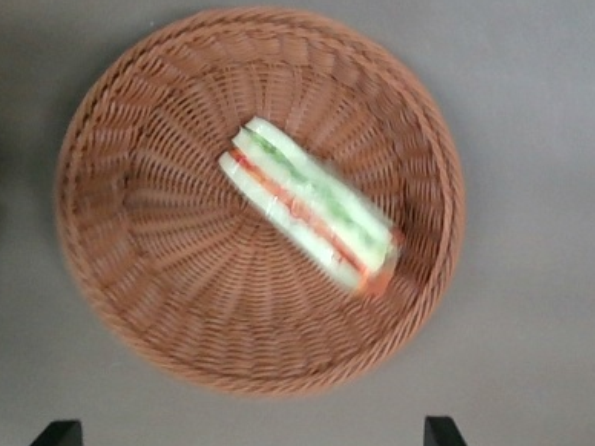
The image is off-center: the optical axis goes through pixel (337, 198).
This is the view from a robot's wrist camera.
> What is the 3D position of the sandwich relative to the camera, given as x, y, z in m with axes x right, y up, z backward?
[-0.017, -0.005, -0.395]
